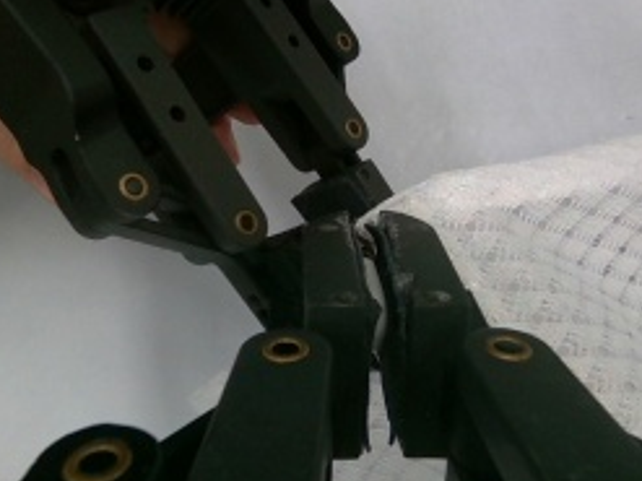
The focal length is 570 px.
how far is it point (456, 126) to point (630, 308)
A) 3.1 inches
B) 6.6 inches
A
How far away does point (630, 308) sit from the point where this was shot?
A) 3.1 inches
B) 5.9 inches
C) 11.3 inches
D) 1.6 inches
B
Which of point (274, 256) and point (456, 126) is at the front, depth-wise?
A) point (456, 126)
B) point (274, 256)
B
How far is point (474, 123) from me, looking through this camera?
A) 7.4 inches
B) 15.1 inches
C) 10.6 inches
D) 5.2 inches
A
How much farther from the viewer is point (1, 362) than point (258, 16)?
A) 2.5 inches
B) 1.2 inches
A
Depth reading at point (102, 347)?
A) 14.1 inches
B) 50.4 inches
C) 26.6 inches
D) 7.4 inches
D
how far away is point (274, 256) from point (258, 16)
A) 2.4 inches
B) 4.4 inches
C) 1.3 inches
A
